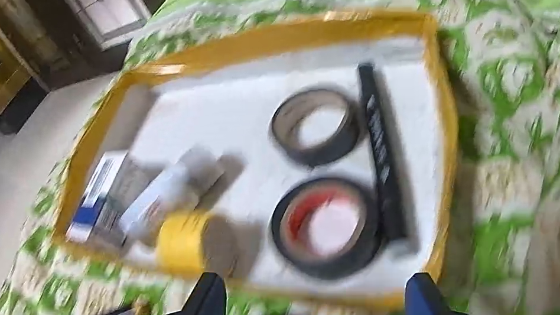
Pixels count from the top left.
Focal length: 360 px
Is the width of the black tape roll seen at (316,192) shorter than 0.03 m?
No
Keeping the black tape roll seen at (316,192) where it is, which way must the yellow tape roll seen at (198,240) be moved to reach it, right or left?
right
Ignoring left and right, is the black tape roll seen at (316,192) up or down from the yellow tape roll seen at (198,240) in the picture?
up
